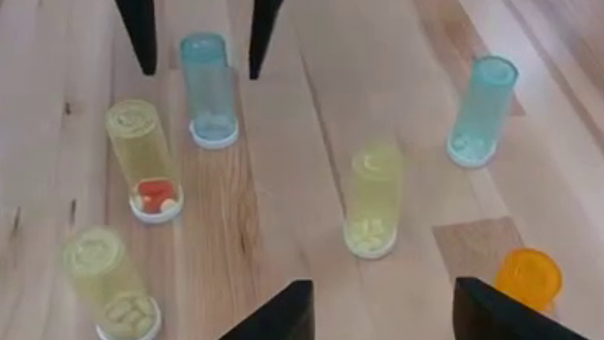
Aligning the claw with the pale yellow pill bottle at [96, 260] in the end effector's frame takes 9.7 centimeters to the left and 2.5 centimeters down.
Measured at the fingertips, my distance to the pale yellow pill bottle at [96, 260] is 12.4 centimeters.
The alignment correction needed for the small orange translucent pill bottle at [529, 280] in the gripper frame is 5.8 centimeters to the right and 3.5 centimeters down.
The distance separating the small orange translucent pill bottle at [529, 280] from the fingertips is 10.4 centimeters.
